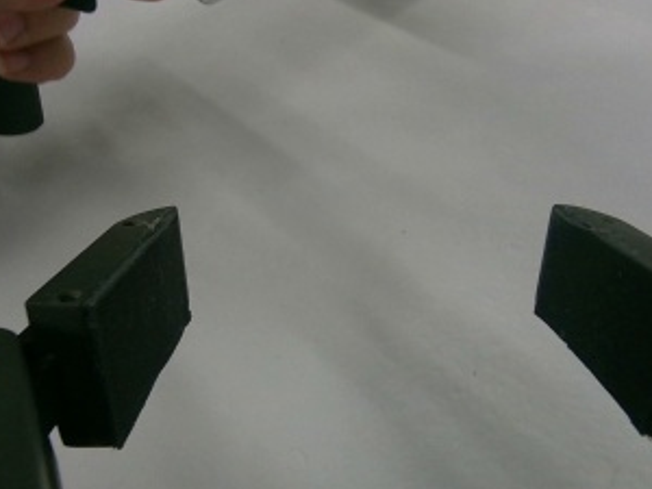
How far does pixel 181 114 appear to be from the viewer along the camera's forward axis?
0.24m

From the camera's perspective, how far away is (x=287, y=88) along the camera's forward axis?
237mm

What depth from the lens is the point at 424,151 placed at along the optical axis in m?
0.20

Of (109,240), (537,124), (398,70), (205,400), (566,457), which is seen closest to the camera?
(109,240)

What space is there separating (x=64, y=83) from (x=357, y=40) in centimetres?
16.7

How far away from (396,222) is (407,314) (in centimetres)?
3.9

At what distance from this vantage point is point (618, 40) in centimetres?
22.0

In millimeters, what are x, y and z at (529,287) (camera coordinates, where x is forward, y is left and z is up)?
(166, -72, -15)

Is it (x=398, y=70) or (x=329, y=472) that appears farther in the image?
(x=398, y=70)

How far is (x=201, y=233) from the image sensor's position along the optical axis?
200mm

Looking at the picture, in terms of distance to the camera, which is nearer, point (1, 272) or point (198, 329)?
point (198, 329)

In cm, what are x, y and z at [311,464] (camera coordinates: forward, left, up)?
(14.8, 0.4, -6.9)

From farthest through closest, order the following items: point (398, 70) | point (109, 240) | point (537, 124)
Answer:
1. point (398, 70)
2. point (537, 124)
3. point (109, 240)

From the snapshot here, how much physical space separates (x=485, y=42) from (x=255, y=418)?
0.20 m

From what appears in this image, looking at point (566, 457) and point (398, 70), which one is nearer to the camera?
point (566, 457)

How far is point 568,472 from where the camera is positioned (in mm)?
136

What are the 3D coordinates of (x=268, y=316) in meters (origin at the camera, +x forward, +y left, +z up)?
(0.176, 0.021, -0.027)

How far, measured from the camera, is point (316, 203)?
0.20 metres

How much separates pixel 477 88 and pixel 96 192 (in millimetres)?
183

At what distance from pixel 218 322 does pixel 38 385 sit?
0.11 metres

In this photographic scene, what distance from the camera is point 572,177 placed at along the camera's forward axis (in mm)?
186

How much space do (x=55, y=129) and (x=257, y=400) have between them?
0.609ft

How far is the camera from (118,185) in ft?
0.72
